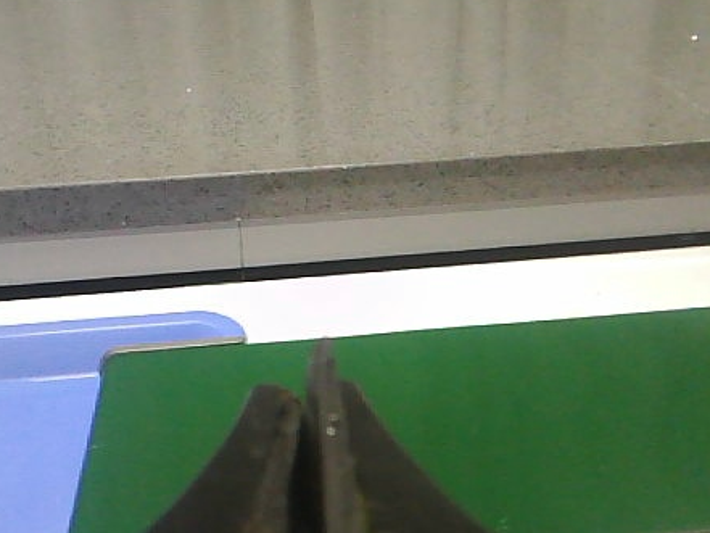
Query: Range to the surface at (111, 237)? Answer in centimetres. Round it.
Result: 57 centimetres
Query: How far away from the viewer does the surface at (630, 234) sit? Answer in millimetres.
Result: 643 millimetres
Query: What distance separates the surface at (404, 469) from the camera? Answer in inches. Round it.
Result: 3 inches
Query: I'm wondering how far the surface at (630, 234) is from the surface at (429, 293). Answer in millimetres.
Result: 174 millimetres
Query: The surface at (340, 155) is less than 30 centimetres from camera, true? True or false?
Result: false
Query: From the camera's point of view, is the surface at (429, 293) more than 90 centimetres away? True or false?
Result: false
